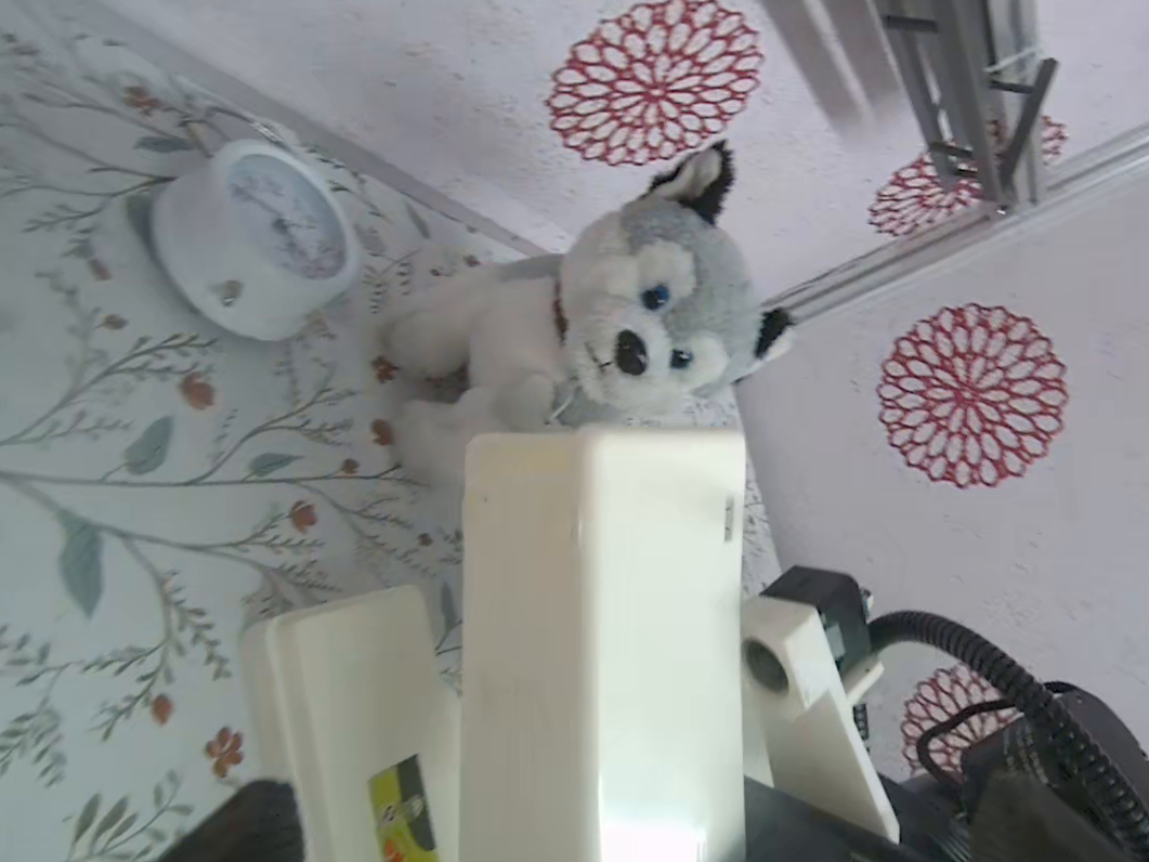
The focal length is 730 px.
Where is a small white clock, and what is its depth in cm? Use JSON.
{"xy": [258, 239], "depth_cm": 34.9}
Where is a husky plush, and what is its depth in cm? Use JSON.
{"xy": [636, 312], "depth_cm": 38.2}
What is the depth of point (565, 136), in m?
0.601
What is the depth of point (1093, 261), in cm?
82.9
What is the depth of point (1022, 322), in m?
0.859
